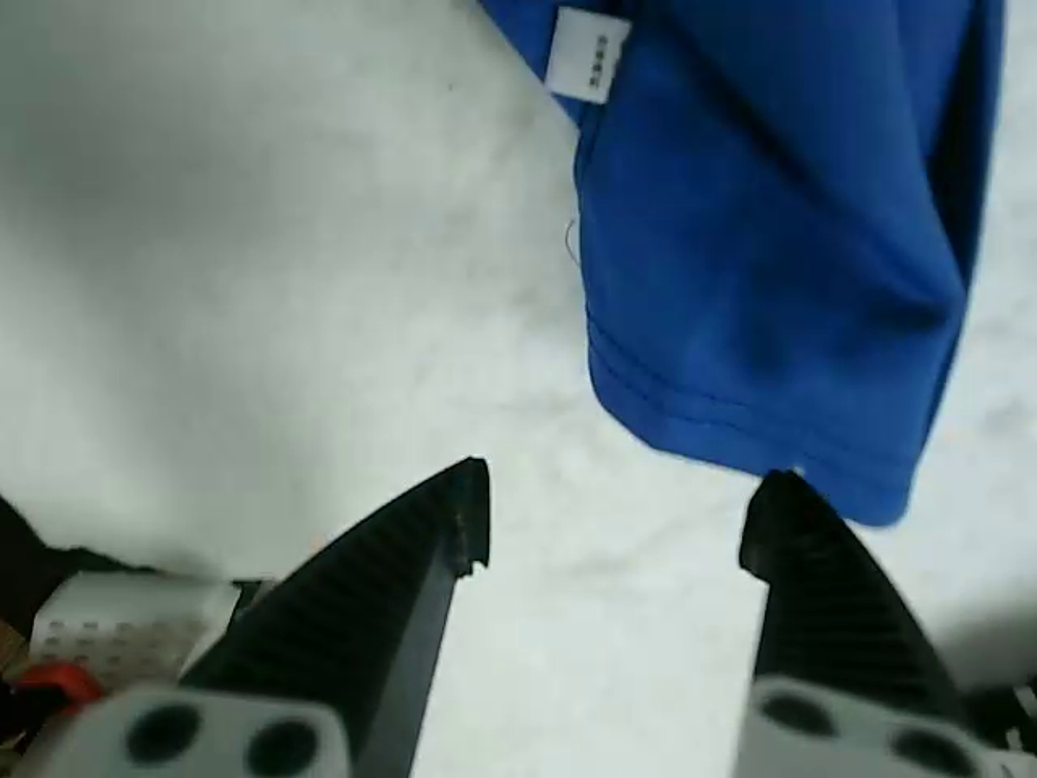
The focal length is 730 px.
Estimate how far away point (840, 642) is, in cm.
8.7
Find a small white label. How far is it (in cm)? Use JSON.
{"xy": [588, 41], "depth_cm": 13.9}
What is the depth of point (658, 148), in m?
0.148
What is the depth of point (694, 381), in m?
0.169
